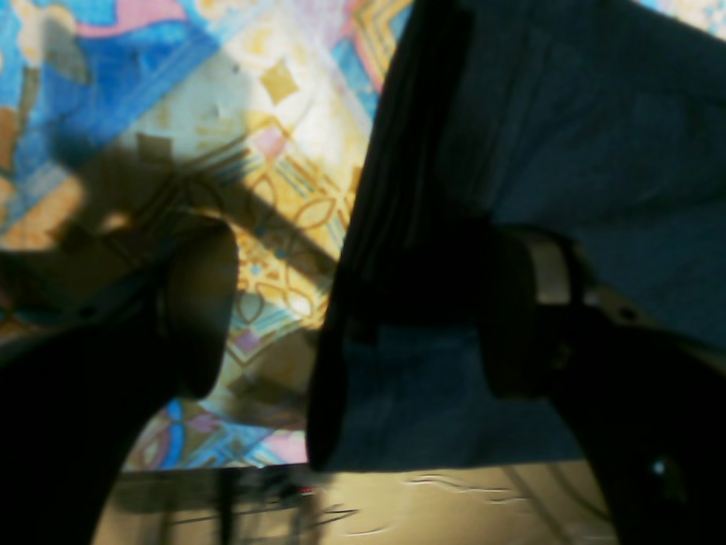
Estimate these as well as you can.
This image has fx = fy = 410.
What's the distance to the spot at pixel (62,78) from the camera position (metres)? 0.092 metres
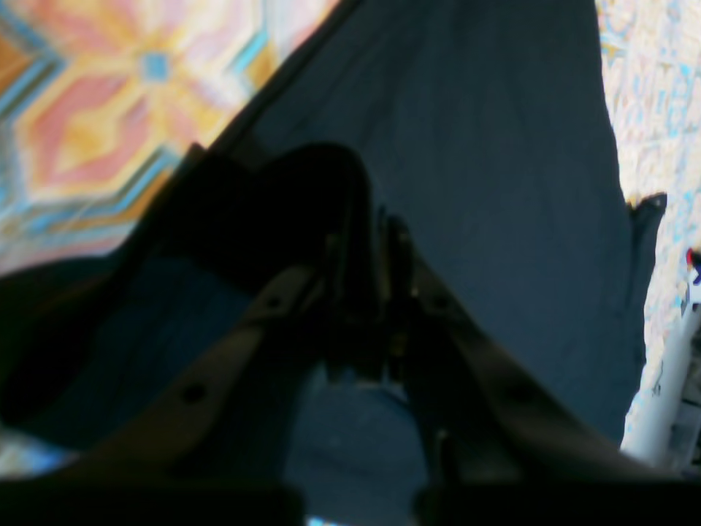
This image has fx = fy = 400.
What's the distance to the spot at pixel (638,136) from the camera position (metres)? 0.428 metres
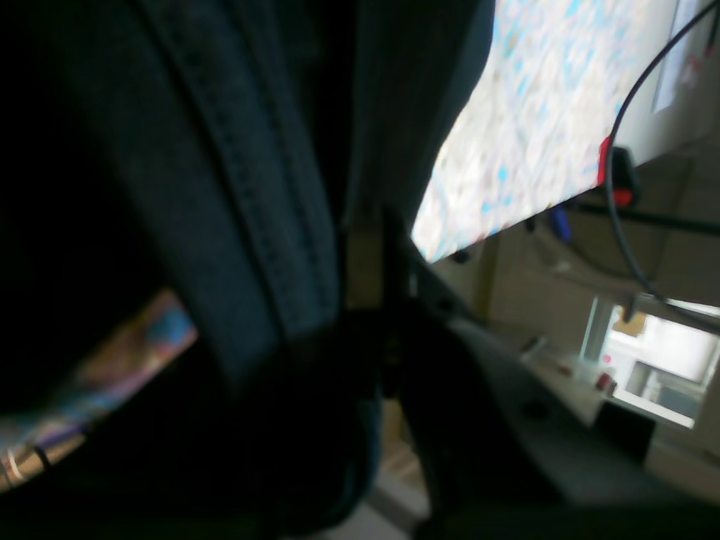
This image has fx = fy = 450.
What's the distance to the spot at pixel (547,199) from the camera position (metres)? 0.464 metres
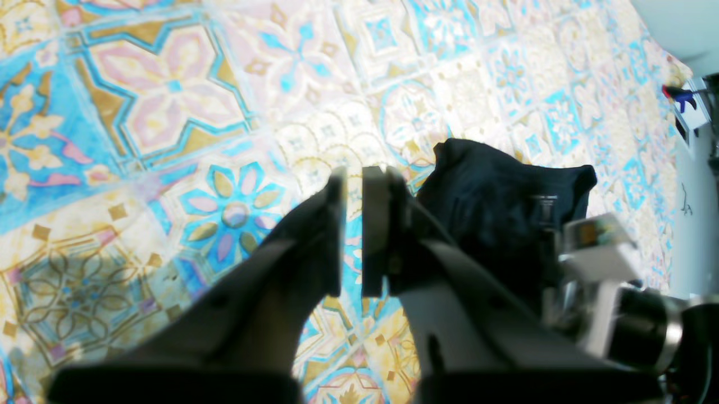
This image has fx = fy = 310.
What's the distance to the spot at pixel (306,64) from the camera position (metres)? 0.240 metres
